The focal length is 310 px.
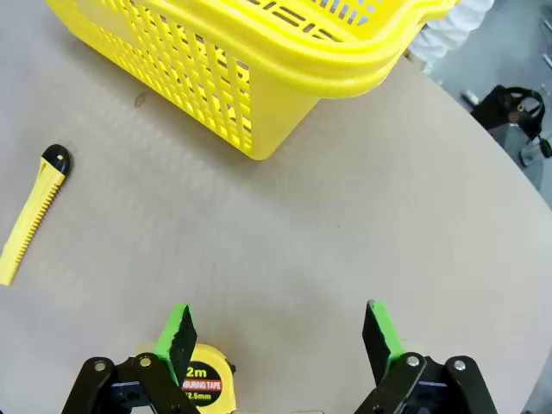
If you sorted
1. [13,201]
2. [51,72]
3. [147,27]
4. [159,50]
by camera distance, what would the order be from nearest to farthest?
[147,27] → [159,50] → [13,201] → [51,72]

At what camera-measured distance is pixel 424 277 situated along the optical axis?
0.269 metres

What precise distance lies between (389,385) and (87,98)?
326 millimetres

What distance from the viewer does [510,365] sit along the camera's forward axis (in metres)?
0.267

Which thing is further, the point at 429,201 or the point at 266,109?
the point at 429,201

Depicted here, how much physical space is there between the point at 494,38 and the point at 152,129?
2.617 metres

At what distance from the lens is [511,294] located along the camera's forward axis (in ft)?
0.925

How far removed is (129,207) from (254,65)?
19.8 cm

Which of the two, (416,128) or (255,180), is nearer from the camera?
(255,180)

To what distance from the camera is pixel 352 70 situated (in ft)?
0.260

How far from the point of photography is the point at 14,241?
0.212m

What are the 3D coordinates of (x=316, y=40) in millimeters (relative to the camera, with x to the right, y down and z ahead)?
(11, -46, 75)

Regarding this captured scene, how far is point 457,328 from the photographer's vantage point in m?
0.265

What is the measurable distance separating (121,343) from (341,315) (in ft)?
0.609

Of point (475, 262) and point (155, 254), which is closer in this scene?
point (155, 254)

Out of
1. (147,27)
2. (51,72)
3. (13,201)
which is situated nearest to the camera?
(147,27)

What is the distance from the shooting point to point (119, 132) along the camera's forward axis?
0.835 ft

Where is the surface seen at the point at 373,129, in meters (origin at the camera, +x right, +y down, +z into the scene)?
(0.094, -0.082, 0.289)

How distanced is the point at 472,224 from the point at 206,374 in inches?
11.46

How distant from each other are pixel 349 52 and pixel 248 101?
8.6cm

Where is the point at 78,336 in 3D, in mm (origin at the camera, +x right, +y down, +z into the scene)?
(-168, 104, 217)

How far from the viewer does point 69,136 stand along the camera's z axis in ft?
0.810

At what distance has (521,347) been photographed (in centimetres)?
27.3
